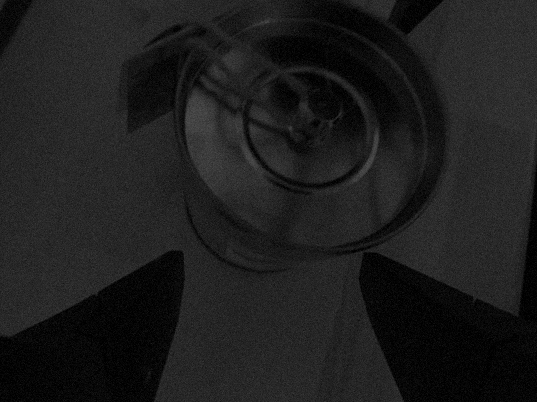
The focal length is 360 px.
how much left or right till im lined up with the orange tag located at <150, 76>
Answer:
0.038 meters left
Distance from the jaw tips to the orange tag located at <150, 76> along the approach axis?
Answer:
0.026 meters
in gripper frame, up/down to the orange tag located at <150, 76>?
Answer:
0.054 meters up
